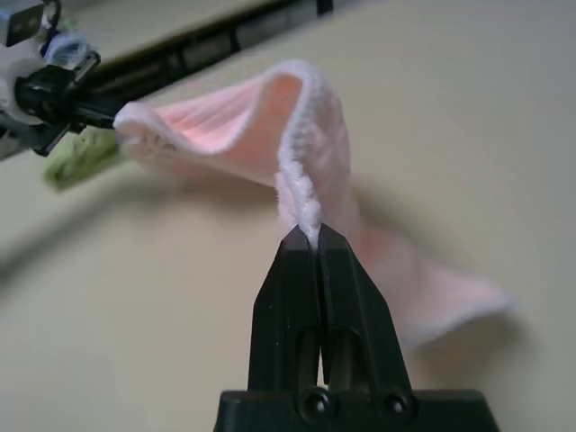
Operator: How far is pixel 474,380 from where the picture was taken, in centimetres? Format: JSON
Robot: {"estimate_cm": 24.7}
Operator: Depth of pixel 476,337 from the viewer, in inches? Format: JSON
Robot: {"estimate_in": 10.4}
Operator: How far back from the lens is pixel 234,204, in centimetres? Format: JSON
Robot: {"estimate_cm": 42.0}
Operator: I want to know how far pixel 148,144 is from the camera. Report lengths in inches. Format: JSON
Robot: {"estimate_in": 14.2}
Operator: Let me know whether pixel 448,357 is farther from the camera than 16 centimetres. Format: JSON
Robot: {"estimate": true}
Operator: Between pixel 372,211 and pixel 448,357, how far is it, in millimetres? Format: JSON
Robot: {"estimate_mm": 154}
